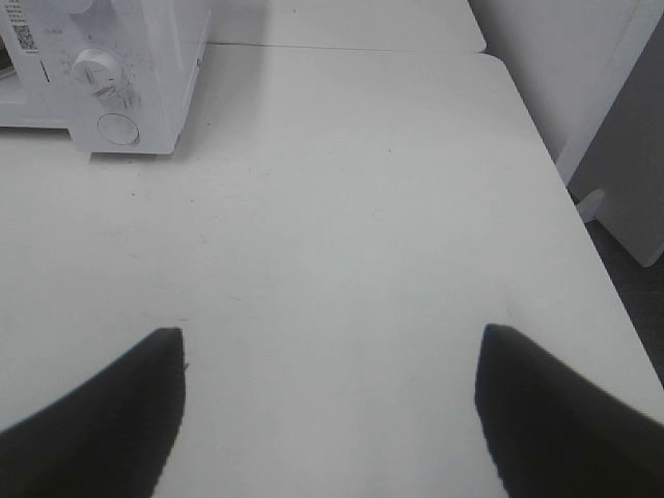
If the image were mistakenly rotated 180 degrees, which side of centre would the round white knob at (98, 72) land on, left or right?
right
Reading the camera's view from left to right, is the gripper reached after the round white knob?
yes
